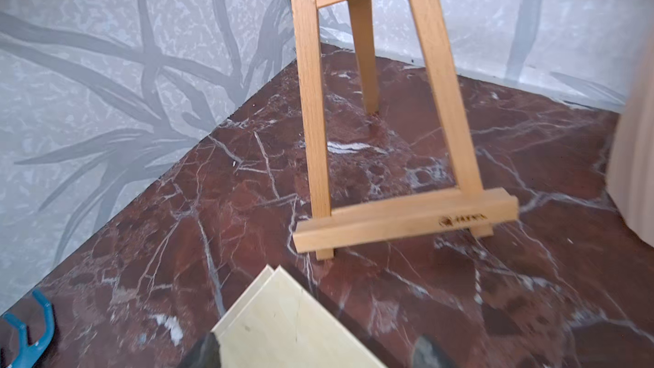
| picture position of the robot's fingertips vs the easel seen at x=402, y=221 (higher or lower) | lower |
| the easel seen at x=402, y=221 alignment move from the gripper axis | 0.076 meters right, 0.071 meters down |
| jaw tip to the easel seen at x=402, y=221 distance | 0.192 meters |
